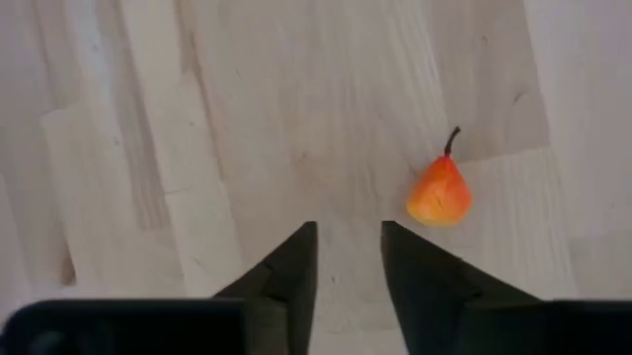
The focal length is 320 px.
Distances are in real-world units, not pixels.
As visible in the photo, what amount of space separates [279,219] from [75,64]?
0.615 feet

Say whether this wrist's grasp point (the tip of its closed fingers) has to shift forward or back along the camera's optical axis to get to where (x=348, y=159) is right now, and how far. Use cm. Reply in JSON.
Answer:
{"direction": "forward", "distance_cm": 8.1}

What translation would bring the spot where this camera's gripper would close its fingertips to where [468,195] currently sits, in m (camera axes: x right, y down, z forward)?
(0.066, -0.010, 0.052)

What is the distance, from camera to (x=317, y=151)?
0.638 ft

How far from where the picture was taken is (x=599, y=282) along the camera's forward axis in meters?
0.17

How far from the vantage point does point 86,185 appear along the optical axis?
235mm

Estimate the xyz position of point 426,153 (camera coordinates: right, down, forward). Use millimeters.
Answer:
(62, -15, 181)

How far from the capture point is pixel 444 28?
0.570 feet

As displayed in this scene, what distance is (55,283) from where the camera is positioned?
0.25 meters

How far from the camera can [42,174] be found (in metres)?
0.24

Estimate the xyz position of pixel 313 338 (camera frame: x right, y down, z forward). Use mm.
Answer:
(-2, 102, 203)

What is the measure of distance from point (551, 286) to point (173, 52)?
26.6 centimetres

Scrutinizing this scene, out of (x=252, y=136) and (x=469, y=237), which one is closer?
(x=469, y=237)

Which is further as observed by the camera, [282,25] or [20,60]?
[20,60]

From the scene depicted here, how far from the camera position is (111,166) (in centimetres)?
22.8

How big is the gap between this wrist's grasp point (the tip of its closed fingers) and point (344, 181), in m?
0.09

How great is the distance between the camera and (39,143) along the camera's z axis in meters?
0.24

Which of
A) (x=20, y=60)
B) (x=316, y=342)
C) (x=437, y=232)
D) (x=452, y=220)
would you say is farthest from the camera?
(x=20, y=60)

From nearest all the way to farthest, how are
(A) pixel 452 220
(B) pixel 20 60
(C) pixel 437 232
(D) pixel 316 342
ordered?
1. (A) pixel 452 220
2. (C) pixel 437 232
3. (D) pixel 316 342
4. (B) pixel 20 60

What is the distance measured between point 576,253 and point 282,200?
0.538 ft

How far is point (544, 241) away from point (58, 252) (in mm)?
331

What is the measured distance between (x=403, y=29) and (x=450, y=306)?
16.2cm

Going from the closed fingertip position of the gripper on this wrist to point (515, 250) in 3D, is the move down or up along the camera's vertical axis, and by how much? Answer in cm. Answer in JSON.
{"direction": "down", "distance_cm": 2.1}

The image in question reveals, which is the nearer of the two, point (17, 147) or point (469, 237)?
point (469, 237)

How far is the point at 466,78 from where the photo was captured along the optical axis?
0.17 metres

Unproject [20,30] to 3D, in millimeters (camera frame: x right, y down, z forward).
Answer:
(-221, -111, 236)
